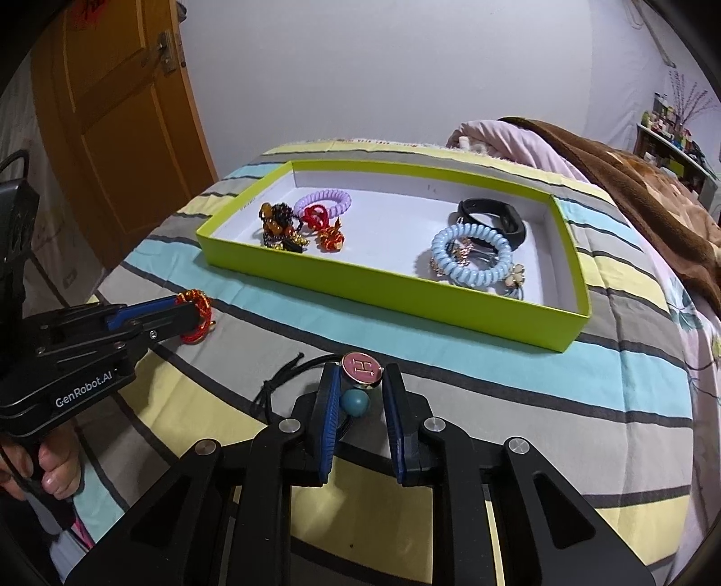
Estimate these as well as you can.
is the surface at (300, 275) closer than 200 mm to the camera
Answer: Yep
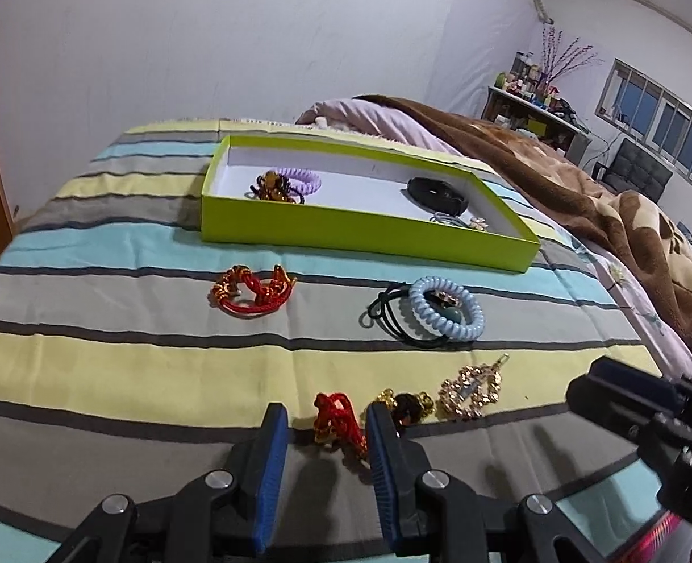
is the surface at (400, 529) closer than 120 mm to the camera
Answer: Yep
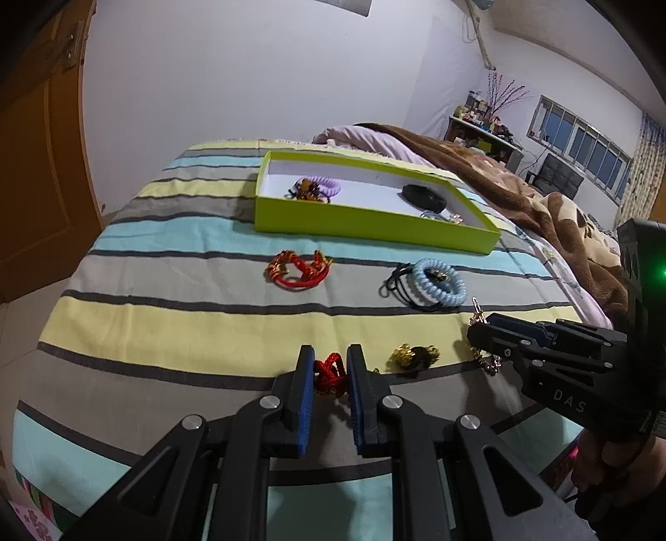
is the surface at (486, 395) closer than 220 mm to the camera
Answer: Yep
